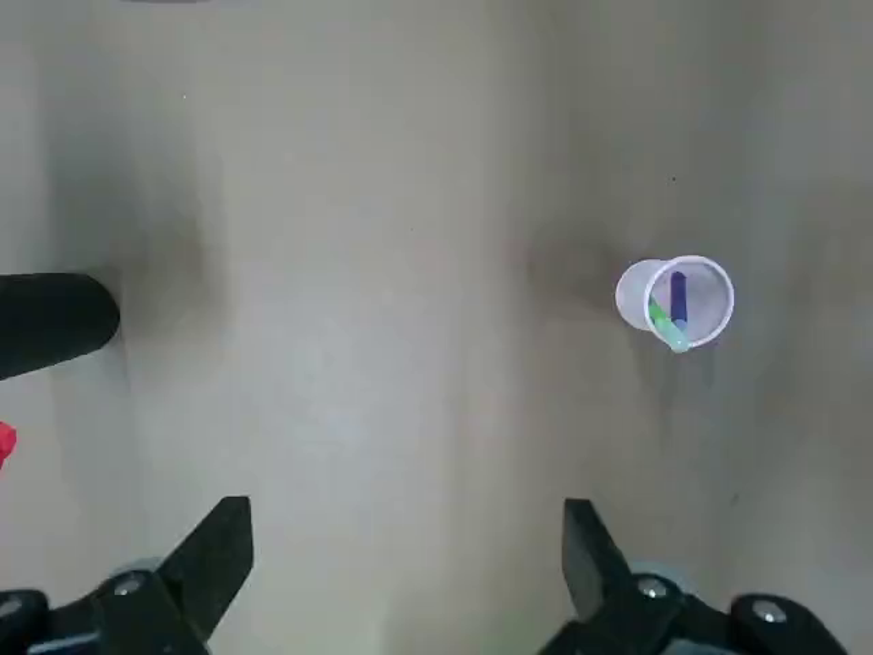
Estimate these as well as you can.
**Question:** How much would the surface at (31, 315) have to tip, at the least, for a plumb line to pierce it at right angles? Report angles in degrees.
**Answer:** 87

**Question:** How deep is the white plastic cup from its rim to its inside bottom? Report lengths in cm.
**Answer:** 8.5

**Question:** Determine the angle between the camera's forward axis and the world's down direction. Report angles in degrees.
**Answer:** 8

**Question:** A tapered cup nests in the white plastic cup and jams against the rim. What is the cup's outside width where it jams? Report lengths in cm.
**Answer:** 8.0

